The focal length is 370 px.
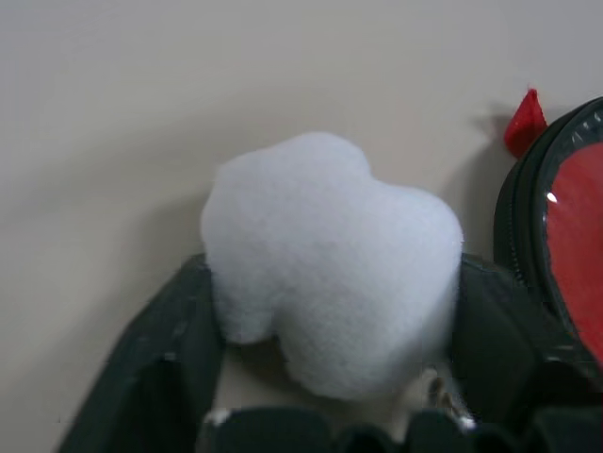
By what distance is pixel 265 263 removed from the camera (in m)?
0.077

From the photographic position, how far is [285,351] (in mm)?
83

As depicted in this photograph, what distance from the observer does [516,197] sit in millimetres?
119

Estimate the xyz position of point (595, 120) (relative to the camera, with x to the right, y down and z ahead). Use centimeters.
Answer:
(11.4, -4.2, 14.2)

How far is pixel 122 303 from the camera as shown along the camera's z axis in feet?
0.311

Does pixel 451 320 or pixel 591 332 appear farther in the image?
pixel 591 332

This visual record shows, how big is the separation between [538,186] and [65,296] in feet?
0.469

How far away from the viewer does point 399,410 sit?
3.62 inches

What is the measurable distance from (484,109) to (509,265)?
87mm

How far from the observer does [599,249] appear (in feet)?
0.401

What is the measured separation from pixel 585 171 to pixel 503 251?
5.5 cm

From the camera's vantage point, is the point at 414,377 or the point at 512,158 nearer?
the point at 414,377

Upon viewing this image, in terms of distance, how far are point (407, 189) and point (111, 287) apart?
0.262 ft

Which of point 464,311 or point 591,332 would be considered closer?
point 464,311

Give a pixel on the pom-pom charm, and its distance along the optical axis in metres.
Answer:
(330, 301), 0.075 metres

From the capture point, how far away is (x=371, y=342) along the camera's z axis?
7.4cm

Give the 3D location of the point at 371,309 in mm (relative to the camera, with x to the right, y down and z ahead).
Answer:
(14, 16, 74)

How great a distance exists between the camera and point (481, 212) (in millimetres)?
135
